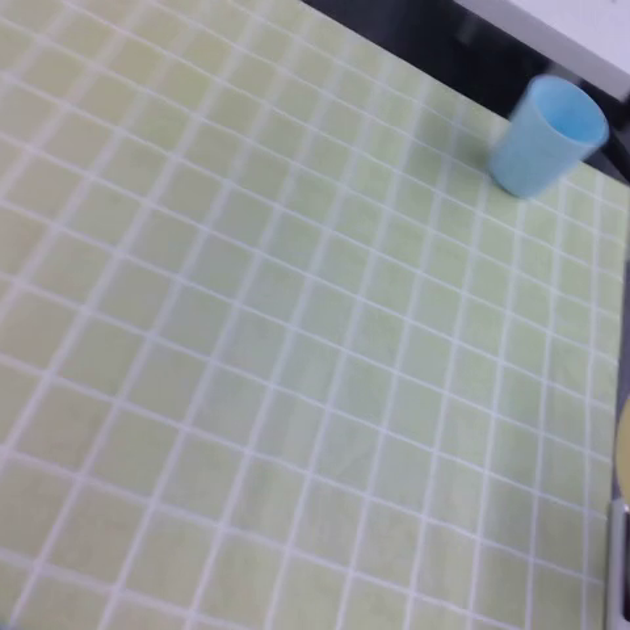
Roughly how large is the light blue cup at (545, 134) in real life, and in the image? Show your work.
Real size: about 11.6 cm
Endpoints: (497, 183), (586, 94)
Apparent size = sqrt((586 - 497)^2 + (183 - 94)^2) = 126 px
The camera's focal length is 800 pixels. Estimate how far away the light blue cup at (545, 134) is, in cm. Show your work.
Depth = focal length * real size / apparent size = 800 * 11.6 / 126 = 73.7 cm
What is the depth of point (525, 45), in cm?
105.8
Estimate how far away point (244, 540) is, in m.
0.47
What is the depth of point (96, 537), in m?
0.44
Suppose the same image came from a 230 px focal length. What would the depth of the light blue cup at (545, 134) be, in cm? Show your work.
Depth = focal length * real size / apparent size = 230 * 11.6 / 126 = 21.2 cm
